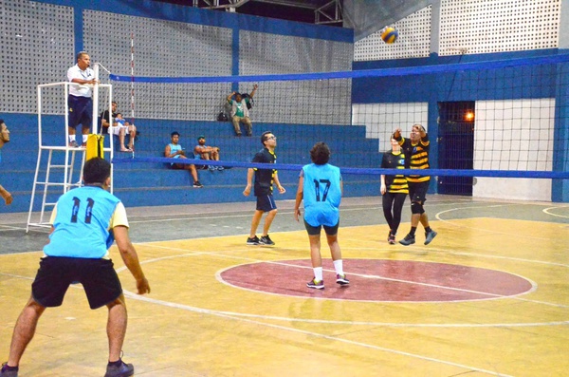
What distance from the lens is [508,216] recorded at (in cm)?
1891

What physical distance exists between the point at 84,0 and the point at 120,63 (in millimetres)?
2121

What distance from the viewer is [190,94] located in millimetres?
25234

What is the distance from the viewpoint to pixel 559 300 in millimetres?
8383

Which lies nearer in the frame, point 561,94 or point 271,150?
point 271,150

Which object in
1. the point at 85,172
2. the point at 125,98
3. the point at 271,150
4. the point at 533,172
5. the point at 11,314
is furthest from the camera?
the point at 125,98

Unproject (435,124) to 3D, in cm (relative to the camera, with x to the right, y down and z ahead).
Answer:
(531, -223, 2709)

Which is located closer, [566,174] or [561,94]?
[566,174]

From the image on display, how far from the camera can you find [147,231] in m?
14.3

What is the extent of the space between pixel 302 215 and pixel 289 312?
35.4ft

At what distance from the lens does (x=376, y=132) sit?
27.9m

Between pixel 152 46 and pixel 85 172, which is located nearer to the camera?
pixel 85 172

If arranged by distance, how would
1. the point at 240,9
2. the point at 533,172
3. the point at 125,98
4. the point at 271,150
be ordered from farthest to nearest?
the point at 240,9
the point at 125,98
the point at 271,150
the point at 533,172

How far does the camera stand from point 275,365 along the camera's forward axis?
565 centimetres

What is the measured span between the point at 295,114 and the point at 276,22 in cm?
331

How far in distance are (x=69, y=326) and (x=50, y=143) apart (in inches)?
553

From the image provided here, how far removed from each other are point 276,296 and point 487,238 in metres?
6.95

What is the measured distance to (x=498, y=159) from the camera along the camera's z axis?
24422mm

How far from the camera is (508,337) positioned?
6605mm

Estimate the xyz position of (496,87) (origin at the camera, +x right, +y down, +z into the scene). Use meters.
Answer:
(6.96, -3.30, 25.36)

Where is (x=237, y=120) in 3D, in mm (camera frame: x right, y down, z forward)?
(-1463, -2128, 24062)

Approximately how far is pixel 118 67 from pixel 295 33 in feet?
23.5

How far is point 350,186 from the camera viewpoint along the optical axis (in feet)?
82.4
